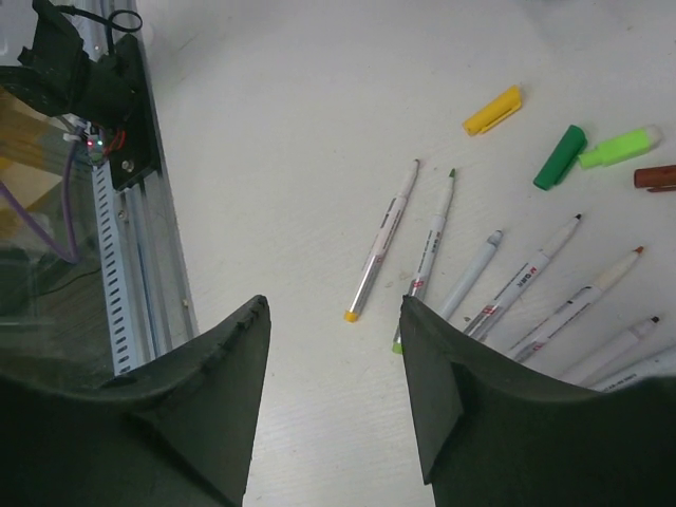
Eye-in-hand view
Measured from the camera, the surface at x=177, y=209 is 42.1 cm away.
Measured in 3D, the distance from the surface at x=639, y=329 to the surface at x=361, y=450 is 19.2 cm.
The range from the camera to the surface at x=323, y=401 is 31.2 cm.
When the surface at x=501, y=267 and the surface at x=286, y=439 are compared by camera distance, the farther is the surface at x=286, y=439.
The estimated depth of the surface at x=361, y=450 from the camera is 29.3 cm.
